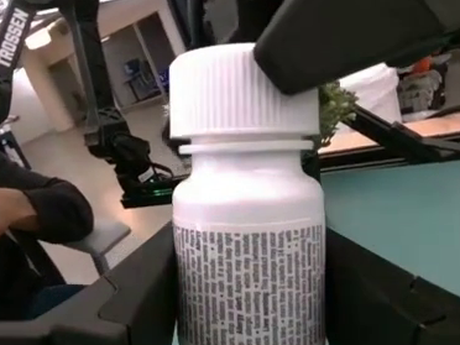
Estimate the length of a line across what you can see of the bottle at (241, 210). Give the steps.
True size ≈ 3.2 cm
Edge pixels: (173, 213), (322, 208)
Size in pixels = √((322 - 173)² + (213 - 208)²) = 149 px
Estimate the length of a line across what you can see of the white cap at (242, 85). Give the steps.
True size ≈ 1.8 cm
Edge pixels: (242, 43), (244, 132)
Size in pixels = √((244 - 242)² + (132 - 43)²) = 89 px
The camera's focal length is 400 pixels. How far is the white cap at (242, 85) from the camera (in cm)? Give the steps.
Depth = focal length × true size / size in pixels = 400 × 1.8 / 89 = 8.1 cm
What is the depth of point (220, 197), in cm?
7.9
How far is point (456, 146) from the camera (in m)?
0.410
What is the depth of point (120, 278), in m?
0.072
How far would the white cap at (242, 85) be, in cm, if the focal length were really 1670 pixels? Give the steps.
Depth = focal length × true size / size in pixels = 1670 × 1.8 / 89 = 33.8 cm
